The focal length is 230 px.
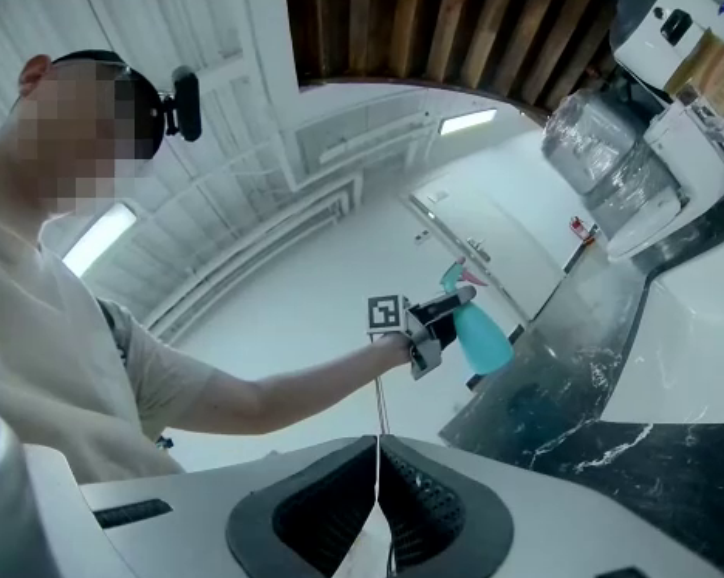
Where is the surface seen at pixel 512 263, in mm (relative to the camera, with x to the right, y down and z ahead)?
(1695, -332, 2387)

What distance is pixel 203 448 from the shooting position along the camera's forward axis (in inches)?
68.81

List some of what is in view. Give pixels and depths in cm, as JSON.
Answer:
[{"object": "bottle", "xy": [486, 337], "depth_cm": 36.8}]

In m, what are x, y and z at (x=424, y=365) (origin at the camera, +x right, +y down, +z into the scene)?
(0.104, 0.126, 0.367)

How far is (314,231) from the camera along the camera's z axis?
254.4 centimetres

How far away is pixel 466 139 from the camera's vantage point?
321.4cm

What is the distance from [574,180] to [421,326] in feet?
4.76

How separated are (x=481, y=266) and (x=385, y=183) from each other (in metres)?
1.51

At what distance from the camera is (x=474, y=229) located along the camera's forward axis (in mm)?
2544

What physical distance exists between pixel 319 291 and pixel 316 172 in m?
1.09

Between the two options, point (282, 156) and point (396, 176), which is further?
point (396, 176)

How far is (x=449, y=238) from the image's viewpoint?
251.2 cm

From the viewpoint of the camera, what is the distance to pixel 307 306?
2.23 m

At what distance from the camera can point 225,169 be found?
168.2 centimetres

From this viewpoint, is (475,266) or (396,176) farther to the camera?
(396,176)

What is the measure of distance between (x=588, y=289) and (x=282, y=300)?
2982 millimetres

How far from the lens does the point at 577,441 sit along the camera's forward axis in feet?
0.46
